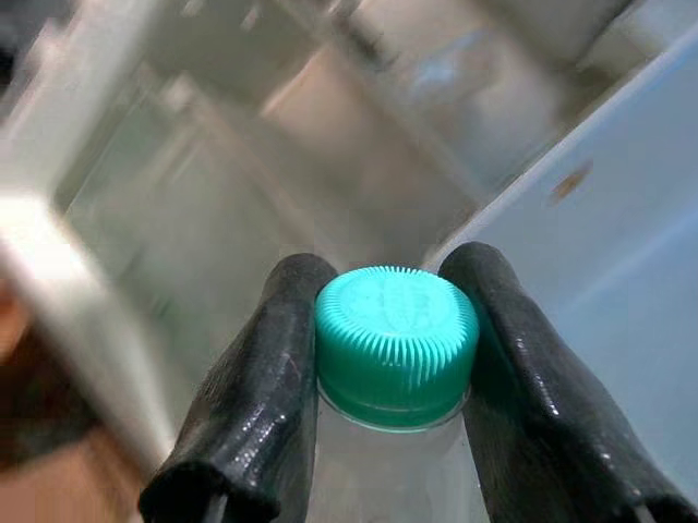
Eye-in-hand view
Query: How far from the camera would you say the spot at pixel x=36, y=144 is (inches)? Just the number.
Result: 19.2
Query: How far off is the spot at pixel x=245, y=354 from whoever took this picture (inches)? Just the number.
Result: 2.5
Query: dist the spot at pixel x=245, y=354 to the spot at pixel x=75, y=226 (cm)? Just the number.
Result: 59.1
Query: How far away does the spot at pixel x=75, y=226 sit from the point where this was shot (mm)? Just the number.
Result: 554
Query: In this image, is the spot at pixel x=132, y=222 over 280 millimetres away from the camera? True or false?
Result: True
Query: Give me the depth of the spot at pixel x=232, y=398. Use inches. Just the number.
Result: 2.3
